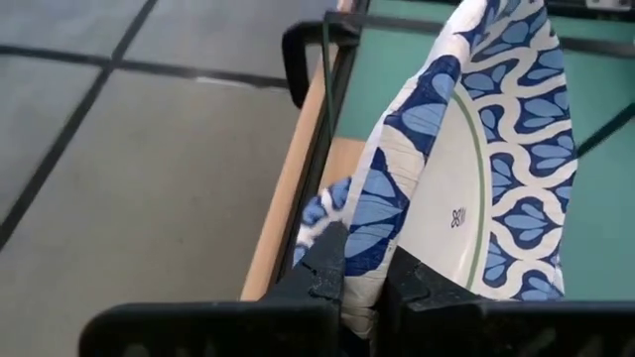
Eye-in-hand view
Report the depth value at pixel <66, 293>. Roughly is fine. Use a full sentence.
Pixel <66, 293> has a depth from the camera of 110 centimetres.
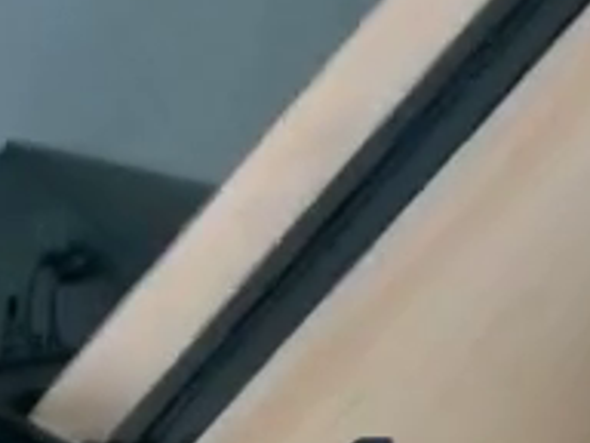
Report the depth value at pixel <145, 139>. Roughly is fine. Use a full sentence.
Pixel <145, 139> has a depth from the camera of 117 centimetres.
